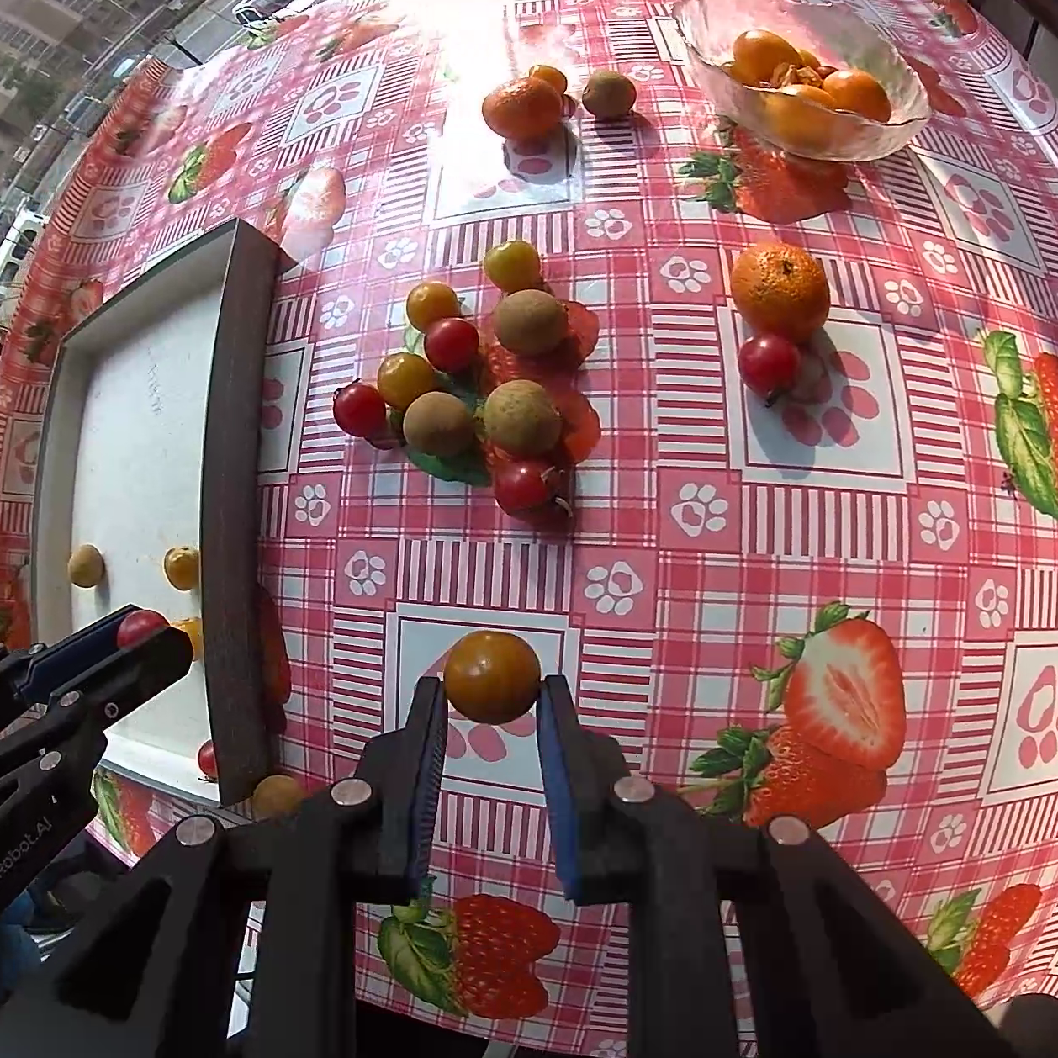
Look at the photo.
Give your best guess for how wide the brown fruit near <438, 420> is. Tell me briefly. From the image, the width of the brown fruit near <438, 420> is estimated at 25 millimetres.
What depth would a depth sensor at the camera report for the brown fruit near <438, 420>? Tell me briefly. The brown fruit near <438, 420> sits 173 millimetres from the camera.
